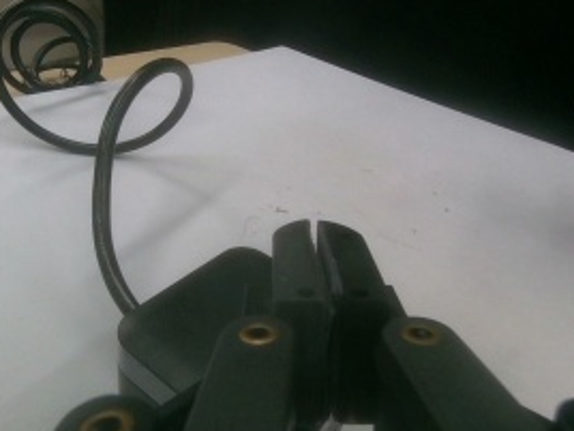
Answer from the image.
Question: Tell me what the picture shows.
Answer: A closed black gripper is in front of a black box-shaped object with a coiling cord on a white surface, against a dark background.

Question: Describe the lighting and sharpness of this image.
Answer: The image is dim and slightly soft and grainy, with a very dark background.

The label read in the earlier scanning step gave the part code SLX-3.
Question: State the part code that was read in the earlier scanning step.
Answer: SLX-3

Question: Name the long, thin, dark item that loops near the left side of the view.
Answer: a black cable

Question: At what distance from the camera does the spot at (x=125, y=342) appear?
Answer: Looks like 0.119 m.

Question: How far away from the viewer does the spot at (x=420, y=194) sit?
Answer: Roughly 0.348 m.

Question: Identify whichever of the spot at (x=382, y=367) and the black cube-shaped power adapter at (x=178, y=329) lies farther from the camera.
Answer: It would be the black cube-shaped power adapter at (x=178, y=329).

